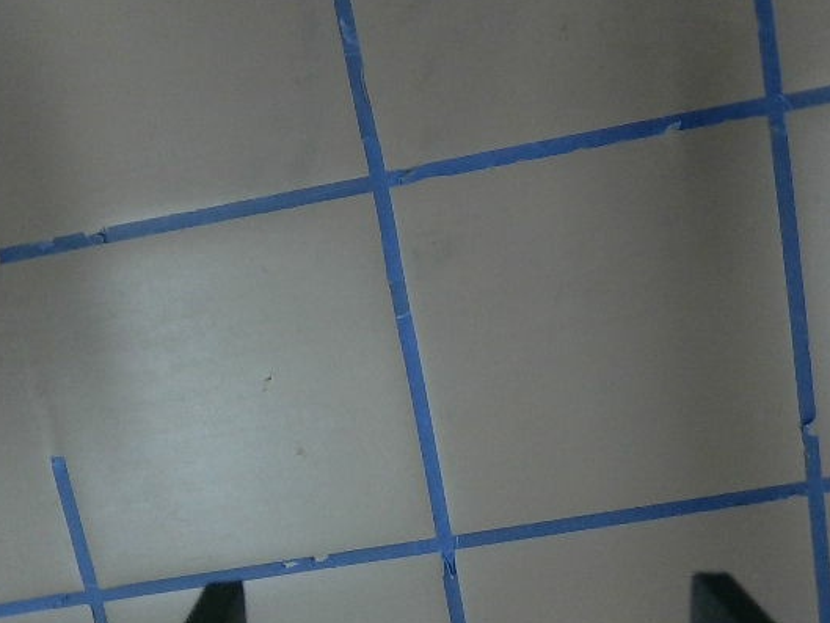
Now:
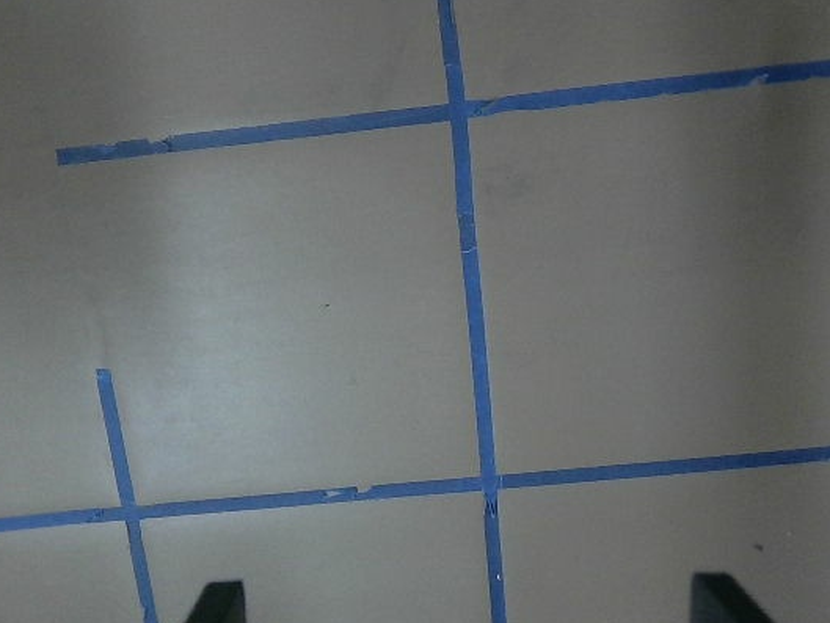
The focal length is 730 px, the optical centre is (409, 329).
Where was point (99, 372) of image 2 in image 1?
[54, 460]
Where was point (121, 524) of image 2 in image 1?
[86, 608]
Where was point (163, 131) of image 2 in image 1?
[98, 223]
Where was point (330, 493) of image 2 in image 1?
[288, 564]
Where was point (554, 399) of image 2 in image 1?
[502, 456]
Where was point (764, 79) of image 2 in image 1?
[678, 126]
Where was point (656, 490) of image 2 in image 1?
[614, 540]
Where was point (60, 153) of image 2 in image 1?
[1, 252]
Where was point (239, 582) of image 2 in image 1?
on the gripper
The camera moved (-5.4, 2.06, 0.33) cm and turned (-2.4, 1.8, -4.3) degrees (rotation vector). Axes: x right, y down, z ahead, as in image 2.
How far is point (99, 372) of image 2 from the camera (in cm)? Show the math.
Same point in image 1: (54, 460)
Lens distortion: small
Corrected for the turn = (54, 460) rotated by (2.4, -1.8, 4.3) degrees = (20, 402)
Disparity in x = 20 − 99 = -79 px
Pixels from centre = 20 − 409 = -389 px
Depth = (focal length × move right − pixels from centre × move ahead) ÷ disparity = (730 × (-5.4) − (-389) × 0.33) ÷ (-79) = (-3942 − (-128.37)) ÷ (-79) = -3813.63 ÷ (-79) = 48.3 cm
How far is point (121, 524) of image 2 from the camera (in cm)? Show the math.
Same point in image 1: (86, 608)
Lens distortion: small
Corrected for the turn = (86, 608) rotated by (2.4, -1.8, 4.3) degrees = (44, 552)
Disparity in x = 44 − 121 = -77 px
Pixels from centre = 44 − 409 = -365 px
Depth = (focal length × move right − pixels from centre × move ahead) ÷ disparity = (730 × (-5.4) − (-365) × 0.33) ÷ (-77) = (-3942 − (-120.45)) ÷ (-77) = -3821.55 ÷ (-77) = 49.6 cm
